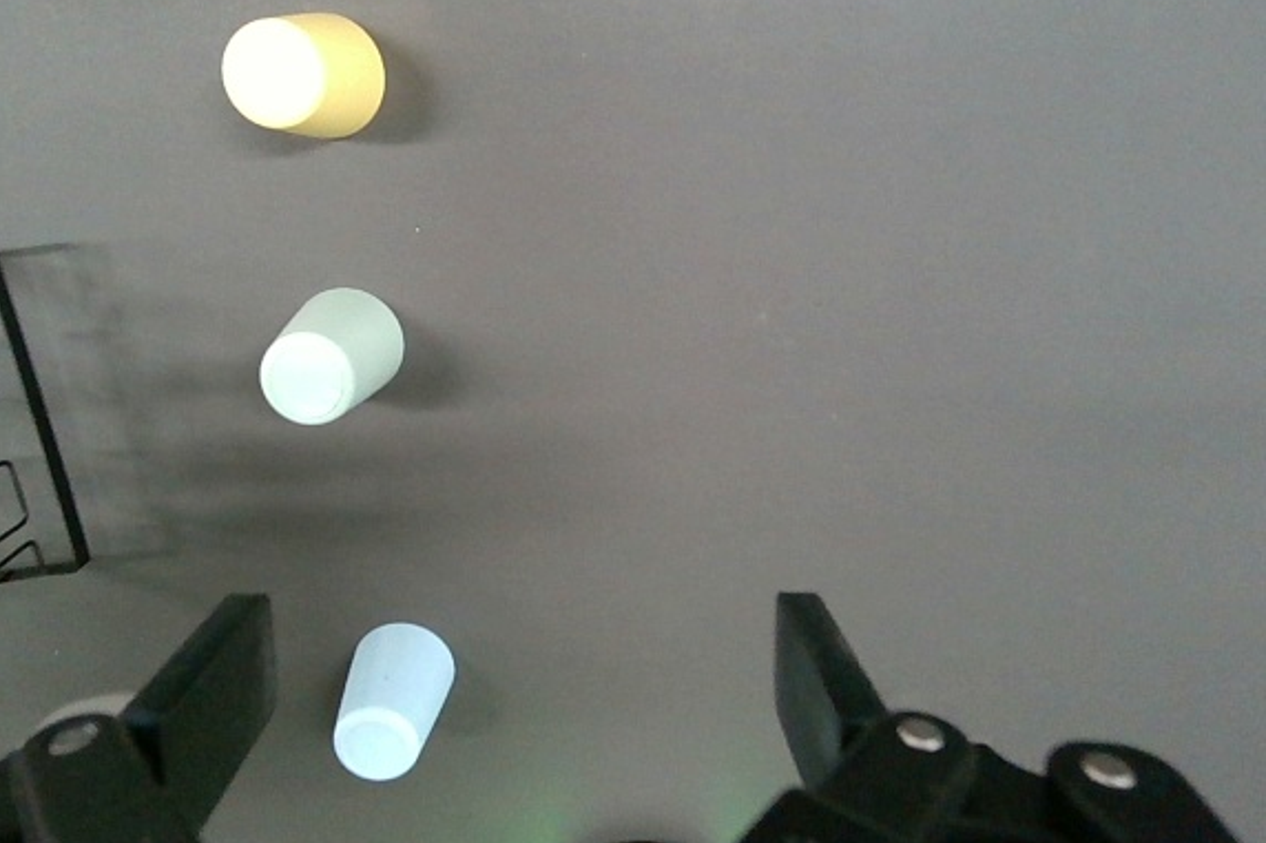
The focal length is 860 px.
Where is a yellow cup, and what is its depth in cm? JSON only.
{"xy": [304, 74], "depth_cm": 45.1}
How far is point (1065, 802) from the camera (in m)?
0.09
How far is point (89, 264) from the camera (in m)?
0.57
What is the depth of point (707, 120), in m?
0.53
